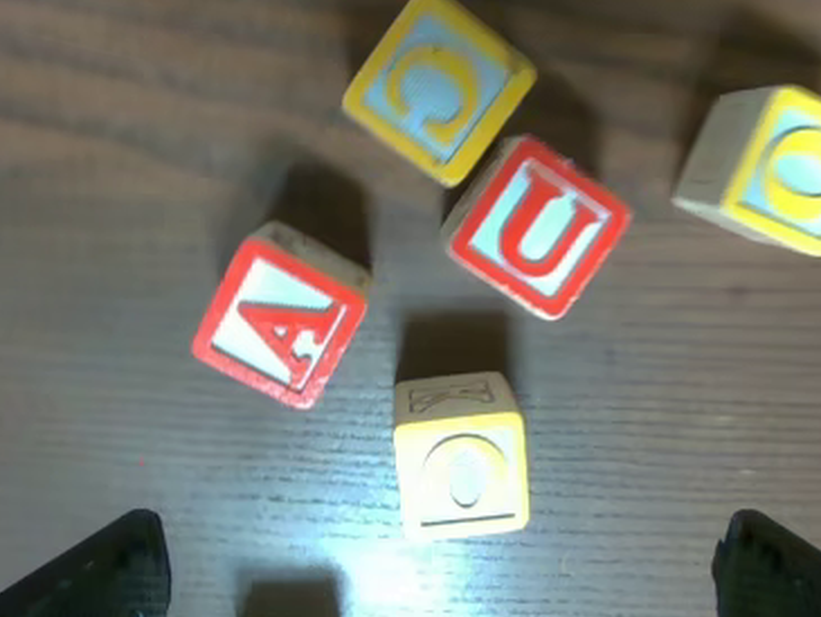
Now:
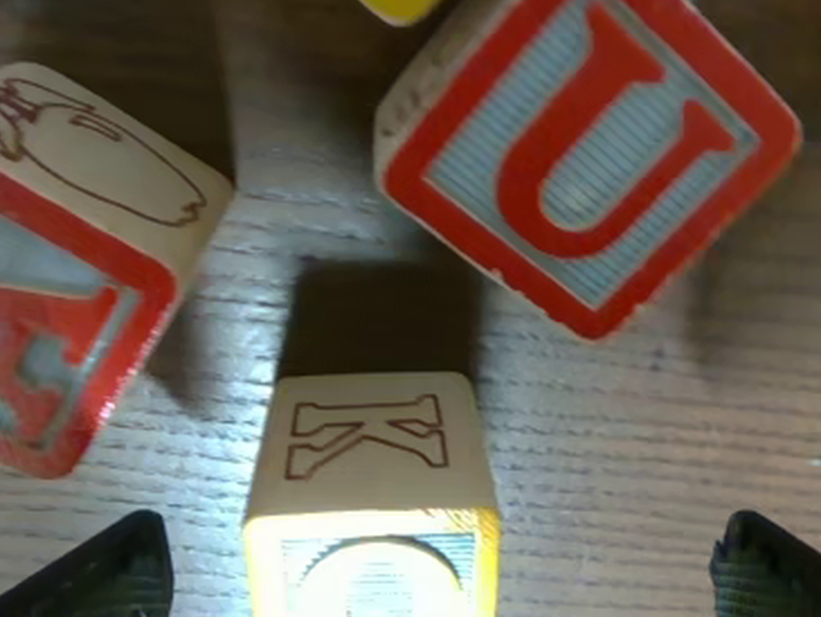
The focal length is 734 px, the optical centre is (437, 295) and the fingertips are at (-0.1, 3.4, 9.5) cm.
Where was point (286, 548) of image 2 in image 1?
[415, 443]
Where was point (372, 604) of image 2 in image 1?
[461, 480]
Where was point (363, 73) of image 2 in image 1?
[433, 211]
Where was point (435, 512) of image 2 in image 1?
[488, 418]
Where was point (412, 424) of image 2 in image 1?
[473, 390]
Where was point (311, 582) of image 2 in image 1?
[428, 465]
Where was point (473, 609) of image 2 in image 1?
[515, 480]
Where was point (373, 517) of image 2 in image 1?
[458, 423]
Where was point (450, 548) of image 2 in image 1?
[500, 441]
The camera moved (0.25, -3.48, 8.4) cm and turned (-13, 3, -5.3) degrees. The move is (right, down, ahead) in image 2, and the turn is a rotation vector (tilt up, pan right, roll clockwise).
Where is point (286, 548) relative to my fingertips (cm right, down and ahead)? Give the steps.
In image 1: (415, 443)
Lens distortion: small
Corrected for the turn = (415, 443) rotated by (13, -3, 5.3) degrees = (371, 271)
Shift in y = 271 - 548 = -277 px
Pixels from centre = 271 - 295 = -24 px
Depth = (focal length × move down - pixels from centre × move ahead) / shift = (734 × (-3.48) - (-24) × 8.4) / (-277) = (-2554.32 - (-201.6)) / (-277) = -2352.72 / (-277) = 8.5 cm
Right of the camera = (x - centre x) × depth / focal length = (286 - 437) × 8.5 / 734 = -1.7 cm
Down from the camera = (y - centre y) × depth / focal length = (548 - 295) × 8.5 / 734 = 2.9 cm
Offset = (right, down, depth) - fingertips = (-1.7, 2.9, 8.5) - (-0.1, 3.4, 9.5) = (-1.6, -0.5, -1.0) cm
Between the fingers? yes
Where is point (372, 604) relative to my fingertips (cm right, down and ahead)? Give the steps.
In image 1: (461, 480)
Lens distortion: small
Corrected for the turn = (461, 480) rotated by (13, -3, 5.3) degrees = (413, 310)
Shift in y = 310 - 604 = -294 px
Pixels from centre = 310 - 295 = 15 px
Depth = (focal length × move down - pixels from centre × move ahead) / shift = (734 × (-3.48) - 15 × 8.4) / (-294) = (-2554.32 - 126) / (-294) = -2680.32 / (-294) = 9.1 cm
Right of the camera = (x - centre x) × depth / focal length = (372 - 437) × 9.1 / 734 = -0.8 cm
Down from the camera = (y - centre y) × depth / focal length = (604 - 295) × 9.1 / 734 = 3.8 cm
Offset = (right, down, depth) - fingertips = (-0.8, 3.8, 9.1) - (-0.1, 3.4, 9.5) = (-0.7, 0.4, -0.4) cm
Between the fingers? yes
